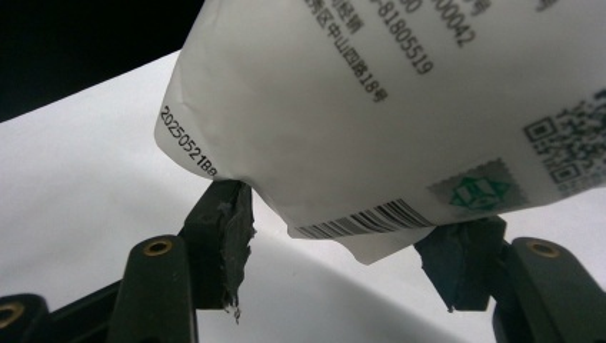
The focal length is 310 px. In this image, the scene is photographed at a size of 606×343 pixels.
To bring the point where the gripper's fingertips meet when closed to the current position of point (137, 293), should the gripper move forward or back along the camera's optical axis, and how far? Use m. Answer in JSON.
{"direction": "back", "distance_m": 0.056}

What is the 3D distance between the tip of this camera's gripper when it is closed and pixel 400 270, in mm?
66

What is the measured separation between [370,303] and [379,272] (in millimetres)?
16

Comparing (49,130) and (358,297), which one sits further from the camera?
(49,130)

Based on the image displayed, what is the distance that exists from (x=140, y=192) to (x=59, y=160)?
9.1cm

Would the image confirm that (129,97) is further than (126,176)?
Yes

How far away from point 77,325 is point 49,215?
17.8 cm

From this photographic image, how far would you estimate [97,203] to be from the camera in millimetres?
199

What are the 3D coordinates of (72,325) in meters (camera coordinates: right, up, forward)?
(-0.045, -0.030, 0.061)

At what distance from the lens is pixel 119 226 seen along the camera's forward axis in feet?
0.603

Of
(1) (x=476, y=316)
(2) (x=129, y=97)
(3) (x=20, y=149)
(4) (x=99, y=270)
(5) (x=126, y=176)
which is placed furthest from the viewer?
(2) (x=129, y=97)

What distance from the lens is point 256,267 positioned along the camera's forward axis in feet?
0.510

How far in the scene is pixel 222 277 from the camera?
0.076 metres

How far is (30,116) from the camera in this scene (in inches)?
11.60

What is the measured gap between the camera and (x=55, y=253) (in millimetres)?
173

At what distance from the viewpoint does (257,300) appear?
0.469 ft

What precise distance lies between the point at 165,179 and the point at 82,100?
0.179 m

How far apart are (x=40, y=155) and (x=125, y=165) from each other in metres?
0.081

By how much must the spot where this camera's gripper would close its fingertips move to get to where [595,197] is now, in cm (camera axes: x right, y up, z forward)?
(15.2, -0.8, 5.7)

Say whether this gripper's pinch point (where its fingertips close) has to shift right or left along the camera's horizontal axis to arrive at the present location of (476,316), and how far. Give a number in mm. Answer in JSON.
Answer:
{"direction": "right", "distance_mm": 63}

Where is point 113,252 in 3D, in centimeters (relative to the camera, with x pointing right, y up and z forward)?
(-10.4, -4.5, 17.0)

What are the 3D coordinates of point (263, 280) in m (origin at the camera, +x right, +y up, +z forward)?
(-0.019, -0.053, 0.150)

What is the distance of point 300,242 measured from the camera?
0.541 feet

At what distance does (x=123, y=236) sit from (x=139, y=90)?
0.193 metres

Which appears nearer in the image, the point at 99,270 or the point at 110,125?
the point at 99,270

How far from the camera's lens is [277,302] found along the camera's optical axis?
141 millimetres

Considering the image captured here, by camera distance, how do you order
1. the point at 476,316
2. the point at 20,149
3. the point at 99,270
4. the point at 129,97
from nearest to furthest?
the point at 476,316
the point at 99,270
the point at 20,149
the point at 129,97
